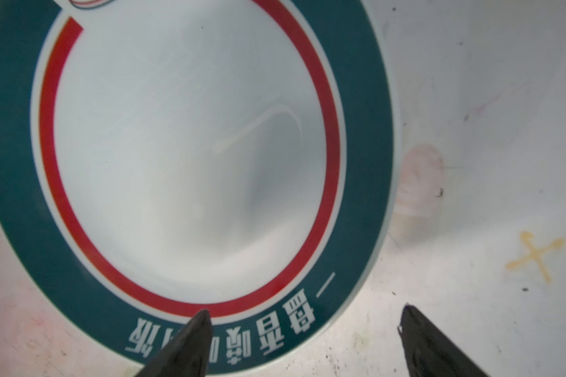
Q1. If horizontal pixel positions are counted from the image's right edge, is the orange cross at (535, 256)'s value larger or smaller than the gripper's?
Options: larger | smaller
A1. smaller

Q2. Sorting detections by x descending, would the green-rimmed plate at (183, 144) come after or before an object sitting exactly at the image centre?
Options: after | before
A2. after

Q3. Would a small pan to the left move the orange cross at (535, 256) closer to the edge of the picture?
Options: no | yes
A3. yes

